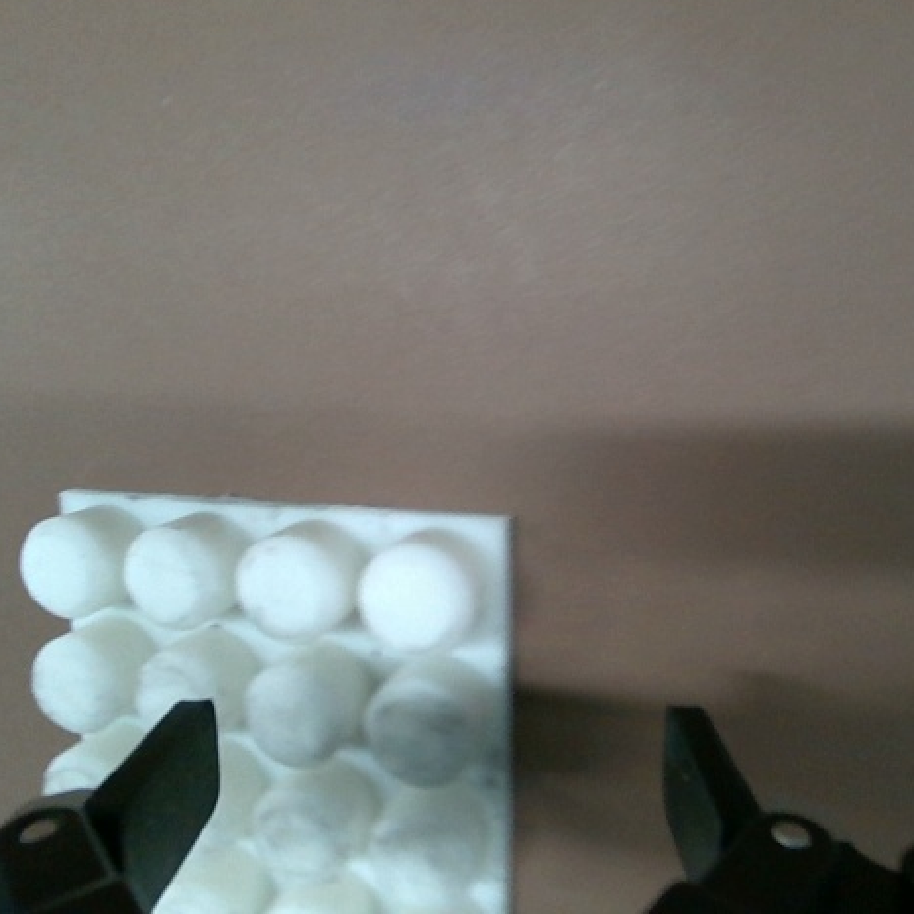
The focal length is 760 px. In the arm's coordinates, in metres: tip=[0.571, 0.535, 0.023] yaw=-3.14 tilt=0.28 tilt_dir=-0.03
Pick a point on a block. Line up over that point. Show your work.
Block: pixel (342, 633)
Going straight down, the gripper lands at: (458, 708)
Offset right in the image ≈ -0.031 m
Offset up in the image ≈ 0.013 m
Image right, in the arm's axes = (cos(yaw), sin(yaw)) = (cos(-3.14), sin(-3.14)) = (-1.000, -0.002)
Image up, in the arm's axes = (-sin(yaw), cos(yaw)) = (0.002, -1.000)
Move = offset right × image right + offset up × image up = -0.031 × (-1.000, -0.002) + 0.013 × (0.002, -1.000) = (0.031, -0.013) m
Goal = tip + move = (0.571, 0.535) + (0.031, -0.013) = (0.602, 0.522) m
Distance to move = √(0.031² + (-0.013)²) = 0.034 m
Lined up to begin with (within 0.02 m)? 0.034 ≥ 0.02, so no
